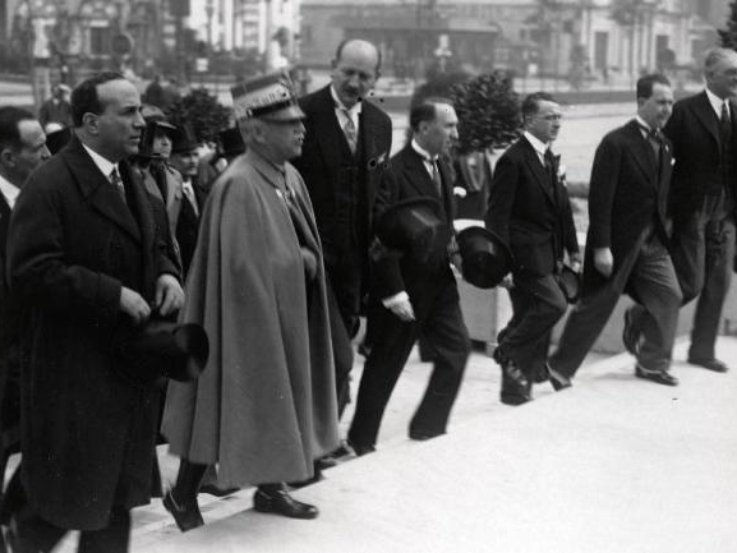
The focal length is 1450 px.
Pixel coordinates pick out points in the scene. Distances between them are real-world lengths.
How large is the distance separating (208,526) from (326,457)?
5.02 ft

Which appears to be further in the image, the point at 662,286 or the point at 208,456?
the point at 662,286

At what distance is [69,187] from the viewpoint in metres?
4.31

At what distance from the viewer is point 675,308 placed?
7765mm

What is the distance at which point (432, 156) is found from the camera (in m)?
6.72

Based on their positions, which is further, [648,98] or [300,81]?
[300,81]

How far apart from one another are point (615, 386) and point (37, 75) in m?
24.3

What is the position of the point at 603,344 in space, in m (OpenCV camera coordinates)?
(1.64, 0.47, 10.08)

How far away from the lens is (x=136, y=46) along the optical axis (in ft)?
169

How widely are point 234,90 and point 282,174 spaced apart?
0.36 metres

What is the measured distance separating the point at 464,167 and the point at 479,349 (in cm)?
336

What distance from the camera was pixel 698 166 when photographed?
310 inches

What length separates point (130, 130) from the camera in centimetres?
443

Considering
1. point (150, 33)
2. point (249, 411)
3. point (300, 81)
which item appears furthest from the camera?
point (150, 33)

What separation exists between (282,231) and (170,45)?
52346 millimetres

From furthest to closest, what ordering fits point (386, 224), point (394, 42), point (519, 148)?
point (394, 42) > point (519, 148) > point (386, 224)

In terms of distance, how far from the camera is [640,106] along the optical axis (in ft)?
25.3

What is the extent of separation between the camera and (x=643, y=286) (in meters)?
7.85

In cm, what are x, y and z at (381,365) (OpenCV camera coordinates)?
(6, 41, 663)

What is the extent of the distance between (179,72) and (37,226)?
46356 millimetres

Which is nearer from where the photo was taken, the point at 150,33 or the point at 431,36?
the point at 150,33

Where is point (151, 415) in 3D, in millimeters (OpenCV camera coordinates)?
(-682, 437, 4543)

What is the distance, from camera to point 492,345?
32.8ft
